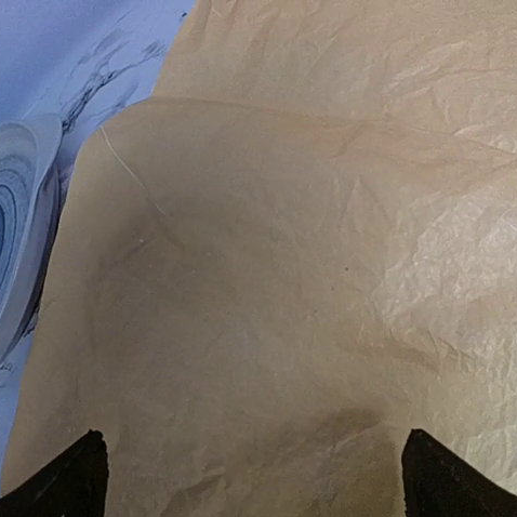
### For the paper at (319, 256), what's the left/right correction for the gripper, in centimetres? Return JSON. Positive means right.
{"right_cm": 2.3}

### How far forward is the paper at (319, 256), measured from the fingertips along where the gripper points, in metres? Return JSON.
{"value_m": 0.051}

